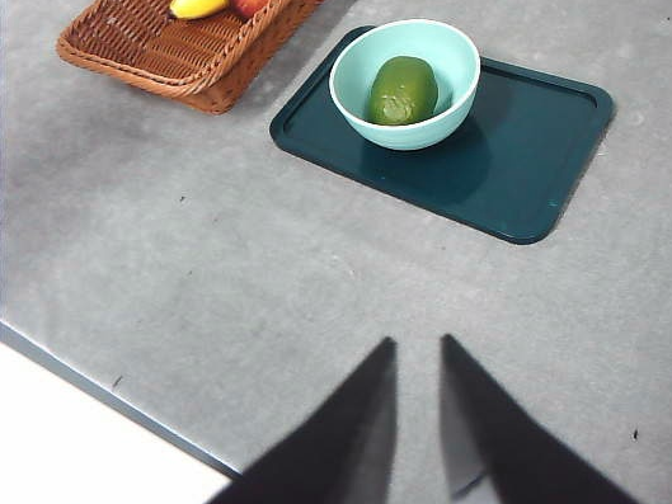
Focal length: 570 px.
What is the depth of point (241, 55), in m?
0.511
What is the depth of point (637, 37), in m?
0.513
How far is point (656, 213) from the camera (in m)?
0.415
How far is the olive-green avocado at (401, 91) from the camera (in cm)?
46.1
